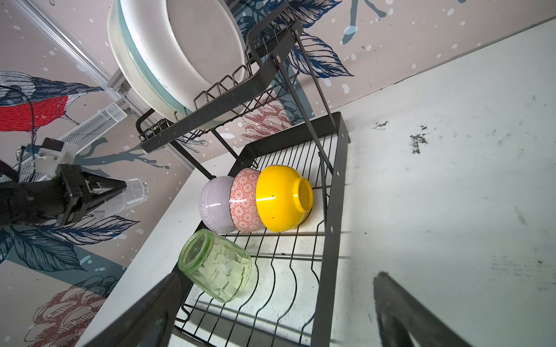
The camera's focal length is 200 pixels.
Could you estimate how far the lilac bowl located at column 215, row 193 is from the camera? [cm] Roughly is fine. 37 cm
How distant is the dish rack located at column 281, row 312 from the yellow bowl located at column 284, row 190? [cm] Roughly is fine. 16 cm
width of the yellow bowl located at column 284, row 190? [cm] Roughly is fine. 9 cm
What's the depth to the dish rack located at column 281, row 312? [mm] 275 mm
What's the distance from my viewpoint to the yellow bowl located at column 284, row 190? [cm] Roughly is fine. 29 cm
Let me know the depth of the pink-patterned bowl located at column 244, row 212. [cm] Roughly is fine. 32 cm
